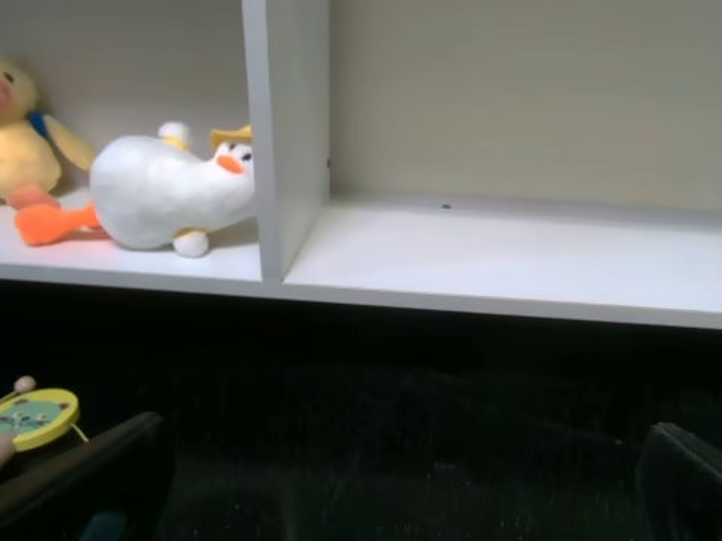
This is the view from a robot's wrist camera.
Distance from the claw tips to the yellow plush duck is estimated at forty-three centimetres.
